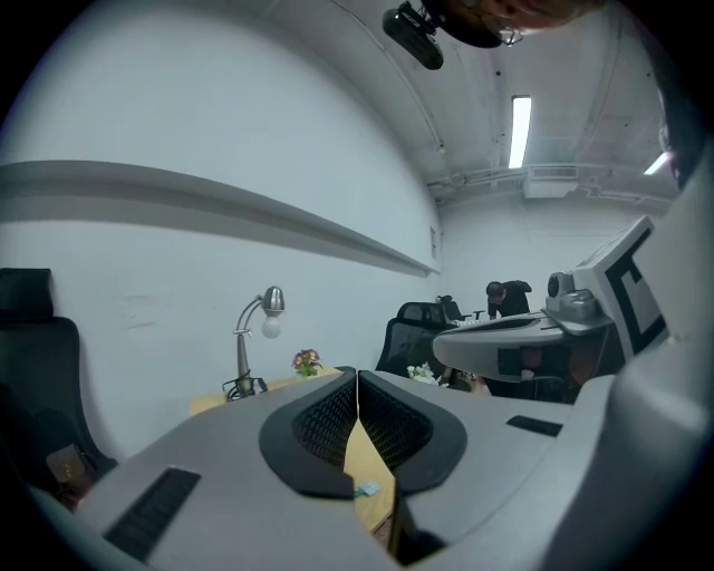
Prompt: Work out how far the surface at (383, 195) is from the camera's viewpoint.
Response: About 142.0cm

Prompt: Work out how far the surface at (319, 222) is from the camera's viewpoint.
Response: About 92.0cm

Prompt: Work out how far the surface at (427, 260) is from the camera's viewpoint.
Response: About 256.8cm

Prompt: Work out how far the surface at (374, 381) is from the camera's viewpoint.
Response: About 9.1cm

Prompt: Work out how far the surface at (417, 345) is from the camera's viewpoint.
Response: About 104.6cm

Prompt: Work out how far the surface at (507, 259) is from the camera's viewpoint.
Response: About 259.4cm

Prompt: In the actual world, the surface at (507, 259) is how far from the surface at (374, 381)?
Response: About 386.6cm

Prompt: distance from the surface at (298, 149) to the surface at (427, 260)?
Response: About 237.3cm

